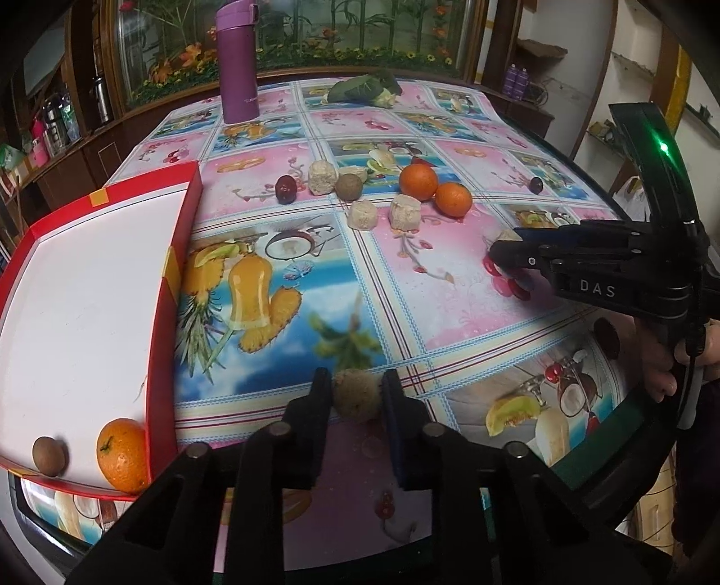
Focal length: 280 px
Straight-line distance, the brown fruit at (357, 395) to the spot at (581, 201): 43.4 cm.
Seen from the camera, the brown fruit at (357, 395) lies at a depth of 11.4 cm.
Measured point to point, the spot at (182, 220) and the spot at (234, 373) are 11.6 cm apart.
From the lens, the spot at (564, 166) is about 38.7 cm away.
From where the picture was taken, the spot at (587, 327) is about 15.7 cm away.
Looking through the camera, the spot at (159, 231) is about 18.2 cm away.
